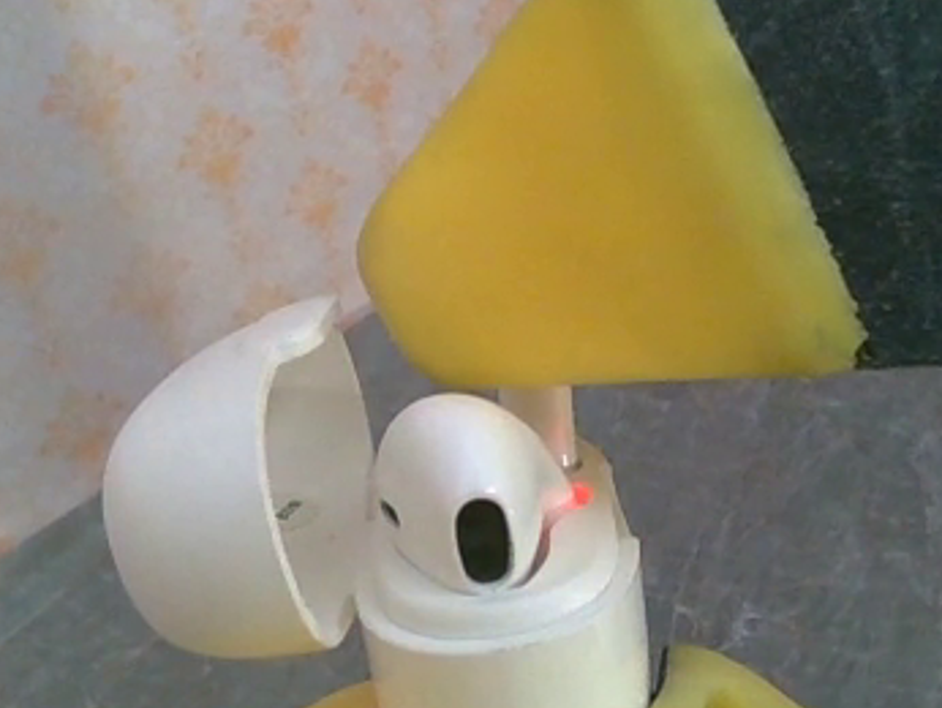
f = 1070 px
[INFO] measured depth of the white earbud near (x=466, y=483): 7 cm
